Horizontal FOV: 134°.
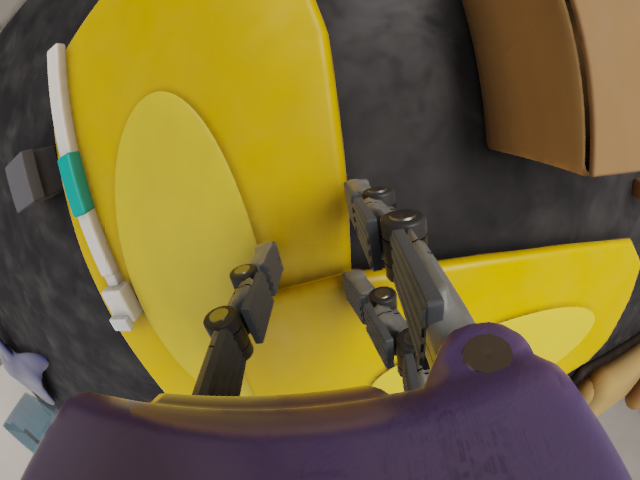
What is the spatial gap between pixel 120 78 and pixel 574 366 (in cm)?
62.2

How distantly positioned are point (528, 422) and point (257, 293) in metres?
0.109

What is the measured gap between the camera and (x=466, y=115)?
155 mm

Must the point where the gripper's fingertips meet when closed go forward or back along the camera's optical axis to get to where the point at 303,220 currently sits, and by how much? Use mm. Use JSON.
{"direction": "forward", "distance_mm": 25}

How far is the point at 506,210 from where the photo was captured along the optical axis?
0.182 metres

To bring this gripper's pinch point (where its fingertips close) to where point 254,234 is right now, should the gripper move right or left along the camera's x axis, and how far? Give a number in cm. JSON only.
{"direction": "left", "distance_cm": 4.0}

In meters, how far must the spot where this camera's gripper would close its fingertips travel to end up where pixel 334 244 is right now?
0.035

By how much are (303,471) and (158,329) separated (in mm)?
240

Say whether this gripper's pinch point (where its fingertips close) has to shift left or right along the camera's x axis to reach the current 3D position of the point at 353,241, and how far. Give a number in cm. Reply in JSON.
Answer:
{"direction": "right", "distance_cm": 2.6}

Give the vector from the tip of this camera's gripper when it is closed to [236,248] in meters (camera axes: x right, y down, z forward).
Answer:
(-0.052, -0.008, 0.027)

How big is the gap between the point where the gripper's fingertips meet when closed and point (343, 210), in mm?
43

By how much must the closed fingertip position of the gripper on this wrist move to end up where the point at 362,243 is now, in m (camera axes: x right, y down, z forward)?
(0.019, -0.012, -0.036)

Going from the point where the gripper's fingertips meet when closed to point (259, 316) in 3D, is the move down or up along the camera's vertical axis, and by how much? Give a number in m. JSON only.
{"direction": "down", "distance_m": 0.019}

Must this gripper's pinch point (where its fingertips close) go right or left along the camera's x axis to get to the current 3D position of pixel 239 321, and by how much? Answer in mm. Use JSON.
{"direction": "left", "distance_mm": 29}

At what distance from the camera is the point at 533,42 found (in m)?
0.081

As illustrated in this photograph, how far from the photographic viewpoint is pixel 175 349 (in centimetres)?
21.5

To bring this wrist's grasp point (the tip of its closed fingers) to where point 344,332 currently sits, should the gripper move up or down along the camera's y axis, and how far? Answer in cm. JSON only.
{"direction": "down", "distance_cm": 5.3}

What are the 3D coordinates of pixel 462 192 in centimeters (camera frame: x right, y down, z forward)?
(10.3, -3.4, 17.7)

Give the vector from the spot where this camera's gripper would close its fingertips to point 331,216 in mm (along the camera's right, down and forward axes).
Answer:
(9, -28, 24)

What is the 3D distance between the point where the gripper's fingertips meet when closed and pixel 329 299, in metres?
0.040
